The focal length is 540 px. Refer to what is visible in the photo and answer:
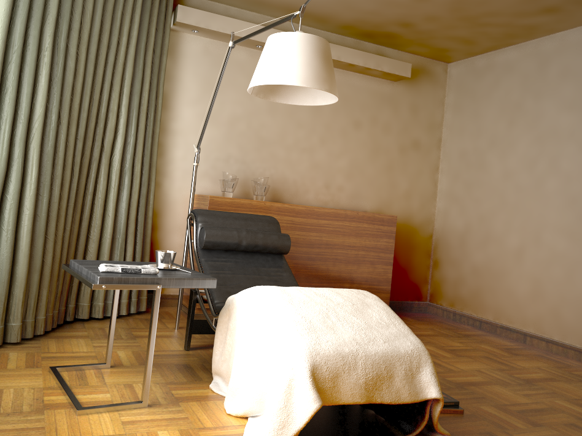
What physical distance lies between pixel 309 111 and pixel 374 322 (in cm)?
281

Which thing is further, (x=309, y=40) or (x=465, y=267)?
(x=465, y=267)

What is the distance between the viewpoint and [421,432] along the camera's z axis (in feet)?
7.49

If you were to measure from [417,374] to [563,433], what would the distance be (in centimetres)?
86

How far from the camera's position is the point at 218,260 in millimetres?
3176

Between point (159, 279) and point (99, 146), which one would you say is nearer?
point (159, 279)

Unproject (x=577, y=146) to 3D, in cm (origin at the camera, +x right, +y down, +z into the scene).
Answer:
(213, -54, 404)

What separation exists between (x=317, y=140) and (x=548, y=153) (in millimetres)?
1867

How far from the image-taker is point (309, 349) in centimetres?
198

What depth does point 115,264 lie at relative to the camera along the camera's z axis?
7.79ft

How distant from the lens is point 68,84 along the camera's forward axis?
9.93ft

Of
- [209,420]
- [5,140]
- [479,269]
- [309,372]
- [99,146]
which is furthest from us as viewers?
[479,269]

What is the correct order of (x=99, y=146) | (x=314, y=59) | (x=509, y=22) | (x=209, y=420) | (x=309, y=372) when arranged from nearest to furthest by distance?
1. (x=309, y=372)
2. (x=209, y=420)
3. (x=314, y=59)
4. (x=99, y=146)
5. (x=509, y=22)

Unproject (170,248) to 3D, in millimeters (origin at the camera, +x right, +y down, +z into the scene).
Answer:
(-941, 234, 4266)

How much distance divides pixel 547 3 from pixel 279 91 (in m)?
2.23

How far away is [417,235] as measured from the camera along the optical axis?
5.30 metres

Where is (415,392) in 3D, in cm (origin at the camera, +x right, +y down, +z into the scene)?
(47, 65, 211)

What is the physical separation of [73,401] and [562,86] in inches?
157

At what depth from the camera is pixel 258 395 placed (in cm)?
219

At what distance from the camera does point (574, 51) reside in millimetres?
4110

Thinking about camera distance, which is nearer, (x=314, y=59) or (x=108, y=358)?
(x=314, y=59)

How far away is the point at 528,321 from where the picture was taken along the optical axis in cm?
435

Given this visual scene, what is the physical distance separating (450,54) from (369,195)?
1.55m
